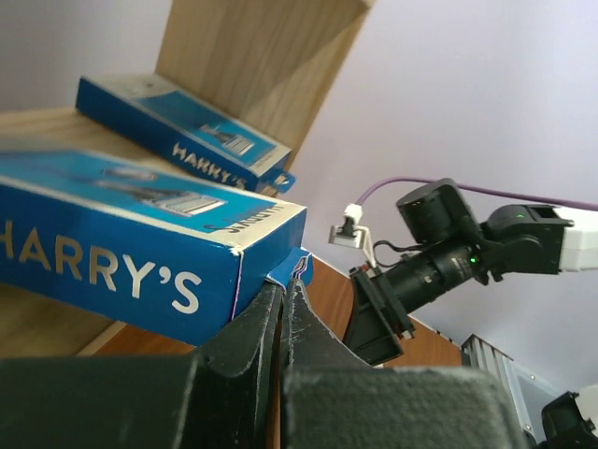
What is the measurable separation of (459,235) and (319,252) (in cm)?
43.2

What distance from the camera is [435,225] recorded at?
0.40 metres

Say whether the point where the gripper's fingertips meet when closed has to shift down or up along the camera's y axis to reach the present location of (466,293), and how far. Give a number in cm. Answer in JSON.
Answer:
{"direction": "down", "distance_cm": 11.1}

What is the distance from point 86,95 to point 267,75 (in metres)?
0.18

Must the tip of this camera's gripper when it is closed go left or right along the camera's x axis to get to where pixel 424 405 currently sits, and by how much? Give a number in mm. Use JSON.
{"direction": "right", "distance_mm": 18}

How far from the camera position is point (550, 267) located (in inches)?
14.63

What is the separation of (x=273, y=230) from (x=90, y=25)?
2.739 feet

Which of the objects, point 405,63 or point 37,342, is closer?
point 37,342

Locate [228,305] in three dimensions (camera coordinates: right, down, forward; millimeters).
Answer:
(-24, 24, 115)

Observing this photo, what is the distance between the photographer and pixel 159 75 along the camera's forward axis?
434mm

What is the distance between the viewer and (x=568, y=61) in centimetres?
55.1

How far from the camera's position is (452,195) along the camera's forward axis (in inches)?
15.49

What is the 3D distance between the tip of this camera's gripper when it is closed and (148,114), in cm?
25.8

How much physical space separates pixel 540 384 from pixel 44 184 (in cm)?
90.6

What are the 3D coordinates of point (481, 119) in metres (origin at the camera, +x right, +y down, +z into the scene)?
(0.303, -0.185, 0.620)

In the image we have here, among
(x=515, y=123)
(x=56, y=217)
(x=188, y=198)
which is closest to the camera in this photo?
(x=56, y=217)

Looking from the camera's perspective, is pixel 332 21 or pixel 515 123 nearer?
pixel 332 21

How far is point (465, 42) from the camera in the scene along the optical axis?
585mm

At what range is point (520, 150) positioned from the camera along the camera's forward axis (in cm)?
61.9

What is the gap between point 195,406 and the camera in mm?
36

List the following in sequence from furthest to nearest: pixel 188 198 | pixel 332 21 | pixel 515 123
pixel 515 123 > pixel 332 21 > pixel 188 198

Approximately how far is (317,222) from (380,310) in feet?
1.35

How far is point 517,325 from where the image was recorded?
2.433 feet

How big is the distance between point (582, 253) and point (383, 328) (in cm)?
21.3

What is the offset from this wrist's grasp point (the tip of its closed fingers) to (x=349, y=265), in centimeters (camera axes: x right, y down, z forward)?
(10.6, 5.8, 65.1)

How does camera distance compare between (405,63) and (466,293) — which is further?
(466,293)

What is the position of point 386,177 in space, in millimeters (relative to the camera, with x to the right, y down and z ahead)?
(158, -98, 708)
